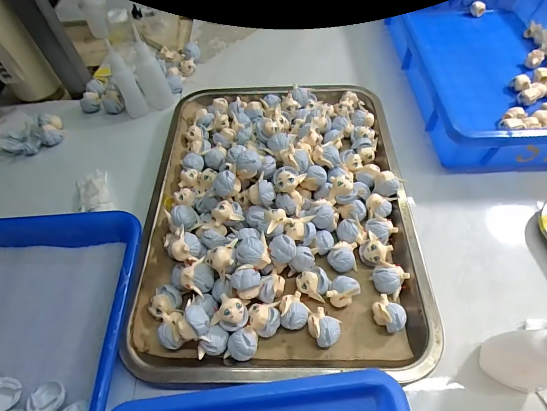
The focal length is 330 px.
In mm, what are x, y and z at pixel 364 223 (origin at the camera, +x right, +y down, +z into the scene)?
(90, 18, 328)

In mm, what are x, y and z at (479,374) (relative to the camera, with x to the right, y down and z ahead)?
(165, 135, 264)

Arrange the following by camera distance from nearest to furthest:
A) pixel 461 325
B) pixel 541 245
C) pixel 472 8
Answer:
pixel 461 325
pixel 541 245
pixel 472 8

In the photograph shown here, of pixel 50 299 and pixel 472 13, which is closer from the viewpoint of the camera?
pixel 50 299

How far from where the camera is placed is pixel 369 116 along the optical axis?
15.88 inches

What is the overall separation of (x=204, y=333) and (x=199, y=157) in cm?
19.8

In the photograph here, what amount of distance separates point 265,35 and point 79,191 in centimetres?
37.9

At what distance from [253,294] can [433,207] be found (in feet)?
0.708

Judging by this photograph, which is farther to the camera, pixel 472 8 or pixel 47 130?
pixel 472 8

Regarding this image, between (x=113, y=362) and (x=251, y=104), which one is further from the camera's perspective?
(x=251, y=104)

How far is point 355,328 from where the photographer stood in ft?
0.934

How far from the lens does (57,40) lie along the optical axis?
0.430 m

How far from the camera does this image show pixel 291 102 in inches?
15.40

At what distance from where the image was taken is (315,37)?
54.1 centimetres

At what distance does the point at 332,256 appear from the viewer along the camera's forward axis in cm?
30.3

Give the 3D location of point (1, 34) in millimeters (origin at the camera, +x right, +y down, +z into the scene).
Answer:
(-339, -212, 413)

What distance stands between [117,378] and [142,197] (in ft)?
0.651

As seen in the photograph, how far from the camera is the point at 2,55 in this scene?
0.418 meters

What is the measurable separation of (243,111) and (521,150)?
1.035 feet

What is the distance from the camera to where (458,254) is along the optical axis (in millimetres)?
325

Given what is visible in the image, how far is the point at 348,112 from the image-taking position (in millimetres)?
409

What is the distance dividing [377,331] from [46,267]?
318mm

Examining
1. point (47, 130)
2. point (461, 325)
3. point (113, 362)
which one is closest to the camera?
point (113, 362)
